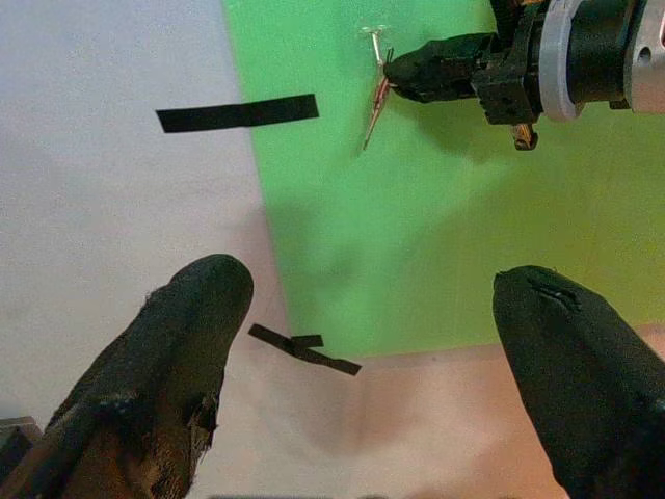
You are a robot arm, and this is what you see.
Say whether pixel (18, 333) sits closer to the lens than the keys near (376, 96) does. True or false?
False.

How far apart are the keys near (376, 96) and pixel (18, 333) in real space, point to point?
Approximately 37.9 centimetres.

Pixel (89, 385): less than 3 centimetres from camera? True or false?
False.

